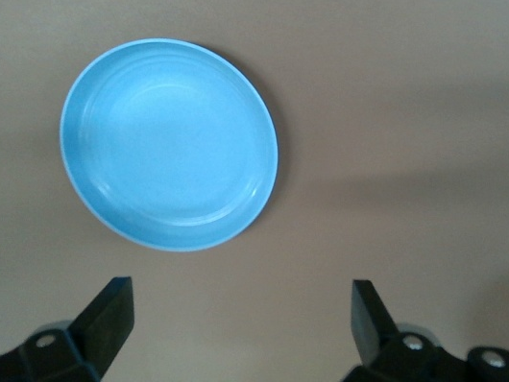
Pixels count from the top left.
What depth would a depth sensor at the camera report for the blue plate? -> I'd estimate 34.9 centimetres.
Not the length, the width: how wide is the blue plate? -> My estimate is 19.7 centimetres.
